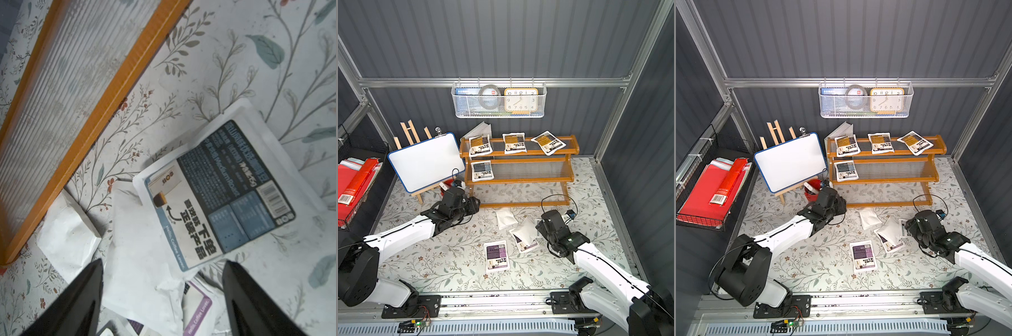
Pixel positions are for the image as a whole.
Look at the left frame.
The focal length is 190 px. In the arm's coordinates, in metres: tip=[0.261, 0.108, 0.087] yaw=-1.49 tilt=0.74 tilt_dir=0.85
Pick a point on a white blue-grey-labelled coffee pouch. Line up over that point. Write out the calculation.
White blue-grey-labelled coffee pouch: at (221, 189)
Where the gripper would land: (207, 237)
Error right in the picture ≈ 0.010 m
Error up in the picture ≈ 0.035 m
Picture right, in the arm's axes = (cos(yaw), sin(yaw)) = (cos(-1.49), sin(-1.49)) = (0.081, -0.997)
Picture up, in the arm's axes = (-sin(yaw), cos(yaw)) = (0.997, 0.081)
Move = error right × picture right + error up × picture up = 0.010 × (0.081, -0.997) + 0.035 × (0.997, 0.081) = (0.036, -0.007) m
Target = tip + move = (0.261, 0.108) + (0.036, -0.007) = (0.297, 0.101) m
Distance to move = √(0.036² + (-0.007)²) = 0.037 m
Lined up before moving (within 0.02 m)? 0.037 ≥ 0.02, so no
